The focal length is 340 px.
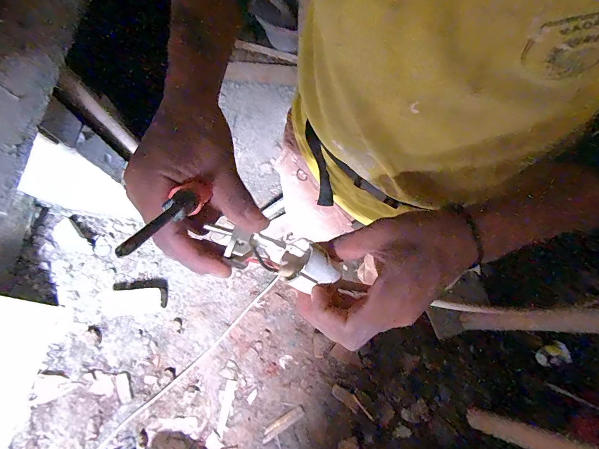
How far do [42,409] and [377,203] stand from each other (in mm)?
1178

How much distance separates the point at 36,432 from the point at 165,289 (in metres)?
0.516

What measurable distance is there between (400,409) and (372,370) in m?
0.130

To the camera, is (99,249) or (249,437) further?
(99,249)

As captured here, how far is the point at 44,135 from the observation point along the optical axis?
662mm

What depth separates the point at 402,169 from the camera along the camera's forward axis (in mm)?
321

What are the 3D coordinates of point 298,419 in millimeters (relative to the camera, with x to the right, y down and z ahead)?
(-3, 589, 1016)

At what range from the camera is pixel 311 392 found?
3.417 feet

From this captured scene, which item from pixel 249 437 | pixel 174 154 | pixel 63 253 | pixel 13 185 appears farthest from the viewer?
pixel 63 253

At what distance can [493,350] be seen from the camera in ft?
3.415

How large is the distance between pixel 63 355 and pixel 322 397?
32.42 inches

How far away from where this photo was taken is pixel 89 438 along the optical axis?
3.143 ft

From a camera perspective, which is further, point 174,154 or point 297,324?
point 297,324

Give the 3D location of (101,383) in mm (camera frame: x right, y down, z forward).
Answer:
(-604, 487, 1025)

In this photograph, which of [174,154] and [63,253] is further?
[63,253]

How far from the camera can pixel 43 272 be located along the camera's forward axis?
3.670 ft

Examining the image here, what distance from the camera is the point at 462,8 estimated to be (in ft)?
0.678

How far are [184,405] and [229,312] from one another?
30.1cm

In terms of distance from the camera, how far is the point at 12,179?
577mm

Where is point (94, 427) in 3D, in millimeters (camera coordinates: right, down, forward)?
(-591, 586, 968)

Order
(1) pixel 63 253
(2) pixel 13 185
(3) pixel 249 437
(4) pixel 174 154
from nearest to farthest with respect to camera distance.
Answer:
(4) pixel 174 154 < (2) pixel 13 185 < (3) pixel 249 437 < (1) pixel 63 253

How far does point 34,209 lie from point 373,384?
4.135ft

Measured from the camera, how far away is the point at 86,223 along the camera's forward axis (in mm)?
1226
